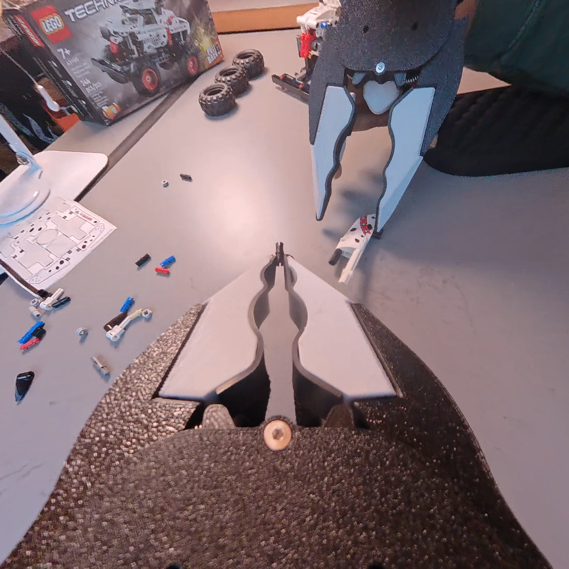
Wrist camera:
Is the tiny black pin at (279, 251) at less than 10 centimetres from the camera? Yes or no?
no
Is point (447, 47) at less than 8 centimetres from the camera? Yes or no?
no
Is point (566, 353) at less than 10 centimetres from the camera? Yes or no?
no
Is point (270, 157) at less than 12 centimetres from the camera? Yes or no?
no
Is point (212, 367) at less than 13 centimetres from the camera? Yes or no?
yes
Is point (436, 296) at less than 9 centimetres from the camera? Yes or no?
no
